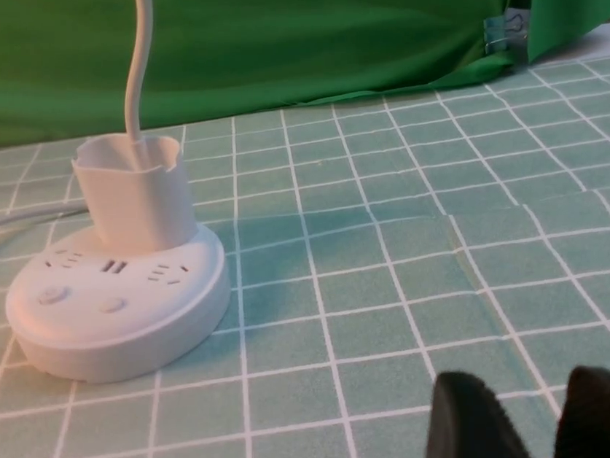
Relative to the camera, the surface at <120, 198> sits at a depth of 387 millimetres.
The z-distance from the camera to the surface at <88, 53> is 606 millimetres.
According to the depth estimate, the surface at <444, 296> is 386 millimetres from the camera.
